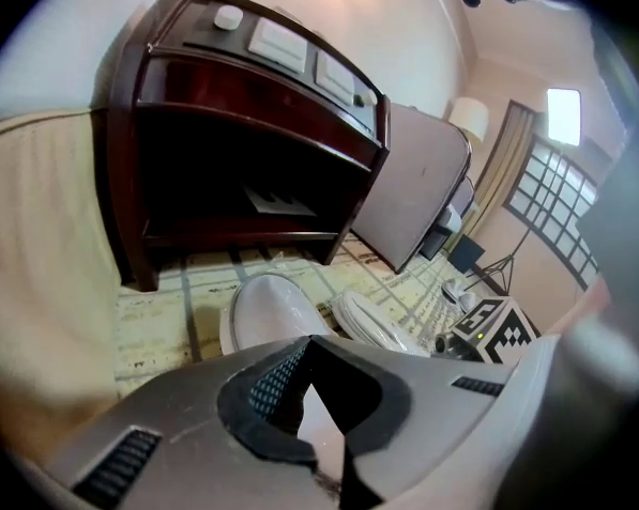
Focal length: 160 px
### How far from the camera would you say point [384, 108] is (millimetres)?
302 millimetres

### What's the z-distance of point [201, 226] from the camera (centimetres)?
24.3 centimetres

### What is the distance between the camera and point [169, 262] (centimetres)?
27.8 centimetres

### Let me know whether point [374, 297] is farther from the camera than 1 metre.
No

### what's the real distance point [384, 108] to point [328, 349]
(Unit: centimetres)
49.2 centimetres

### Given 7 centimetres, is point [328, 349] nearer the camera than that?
No

